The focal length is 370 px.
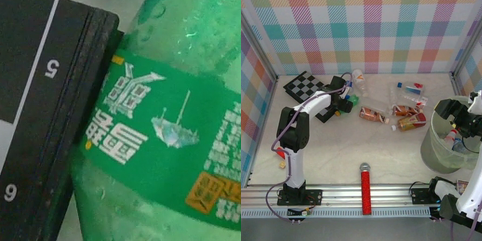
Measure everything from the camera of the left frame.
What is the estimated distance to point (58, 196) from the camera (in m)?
0.11

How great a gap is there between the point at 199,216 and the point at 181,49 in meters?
0.04

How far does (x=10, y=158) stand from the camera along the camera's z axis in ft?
0.36

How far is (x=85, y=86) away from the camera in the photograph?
4.19 inches

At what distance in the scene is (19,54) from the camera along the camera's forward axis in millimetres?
108

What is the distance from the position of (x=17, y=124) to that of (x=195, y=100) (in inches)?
2.15

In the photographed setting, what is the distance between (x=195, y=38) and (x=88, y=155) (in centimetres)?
4.2

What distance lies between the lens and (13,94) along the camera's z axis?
109 mm

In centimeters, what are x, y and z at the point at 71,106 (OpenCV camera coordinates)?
(-1.4, -0.4, 10.8)

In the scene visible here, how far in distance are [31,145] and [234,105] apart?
6.0cm

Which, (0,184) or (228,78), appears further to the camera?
(0,184)

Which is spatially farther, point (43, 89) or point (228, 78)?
point (43, 89)

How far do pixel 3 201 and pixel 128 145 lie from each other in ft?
0.15

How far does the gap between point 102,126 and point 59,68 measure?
0.076 feet

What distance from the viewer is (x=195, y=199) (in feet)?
0.29

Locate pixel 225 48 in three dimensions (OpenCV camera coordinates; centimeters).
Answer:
(2.6, -1.8, 8.9)

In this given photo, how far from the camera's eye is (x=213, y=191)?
0.287 ft

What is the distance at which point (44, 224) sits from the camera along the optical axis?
113 mm

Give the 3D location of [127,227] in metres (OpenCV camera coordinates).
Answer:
(0.002, 0.027, 0.097)

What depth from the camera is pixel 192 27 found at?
9.1 centimetres
